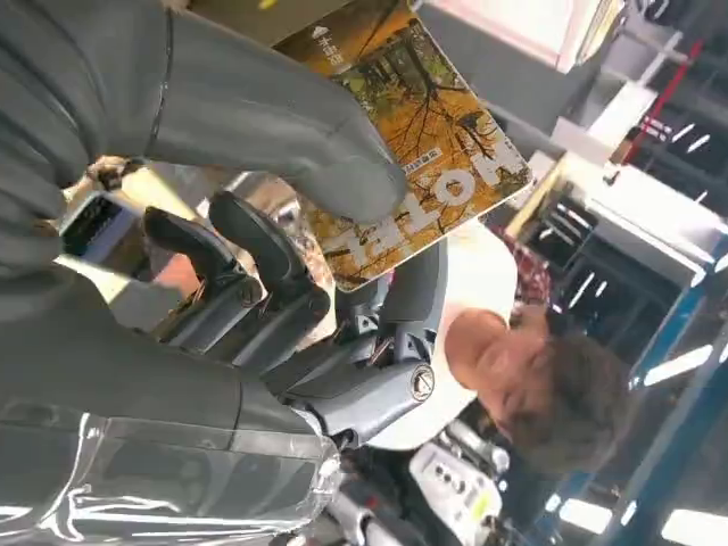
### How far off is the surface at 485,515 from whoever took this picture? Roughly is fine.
approximately 173 centimetres

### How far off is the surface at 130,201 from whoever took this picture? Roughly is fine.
approximately 55 centimetres

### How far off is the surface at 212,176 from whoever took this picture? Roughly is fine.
approximately 61 centimetres

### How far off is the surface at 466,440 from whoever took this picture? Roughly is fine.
approximately 190 centimetres

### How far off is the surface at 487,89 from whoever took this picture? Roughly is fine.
approximately 315 centimetres

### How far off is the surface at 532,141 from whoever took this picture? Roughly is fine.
approximately 276 centimetres

